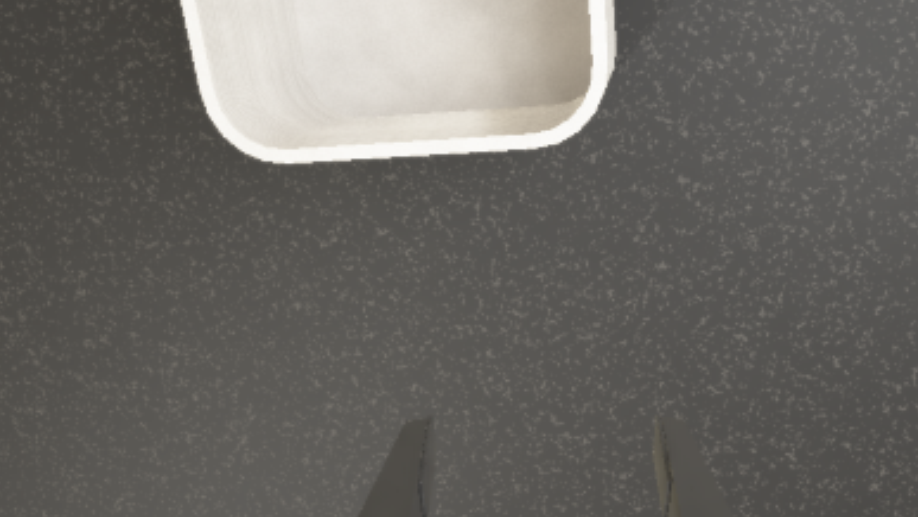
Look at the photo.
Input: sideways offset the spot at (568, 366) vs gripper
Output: 0.8 centimeters to the right
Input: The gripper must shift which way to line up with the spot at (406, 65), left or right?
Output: Left
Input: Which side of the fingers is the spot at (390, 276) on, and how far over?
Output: 5.8 centimeters to the left
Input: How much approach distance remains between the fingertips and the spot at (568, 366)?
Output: Approximately 14.5 centimeters
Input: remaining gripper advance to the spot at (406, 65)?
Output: Approximately 17.6 centimeters
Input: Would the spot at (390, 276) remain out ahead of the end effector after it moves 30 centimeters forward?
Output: No
